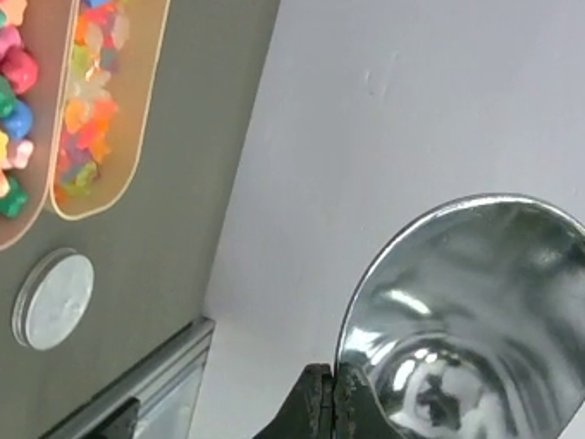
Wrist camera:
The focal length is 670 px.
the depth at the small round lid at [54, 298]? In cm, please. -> The camera is 54.5 centimetres from the small round lid at [54, 298].
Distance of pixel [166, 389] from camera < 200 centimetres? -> Yes.
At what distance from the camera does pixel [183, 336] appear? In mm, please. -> Pixel [183, 336] sits about 913 millimetres away.
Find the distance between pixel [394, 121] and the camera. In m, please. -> About 0.833 metres from the camera.
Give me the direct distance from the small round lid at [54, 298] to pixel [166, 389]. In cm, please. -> Around 38.0 centimetres, point to point.
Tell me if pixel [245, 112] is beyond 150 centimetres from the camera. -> No.
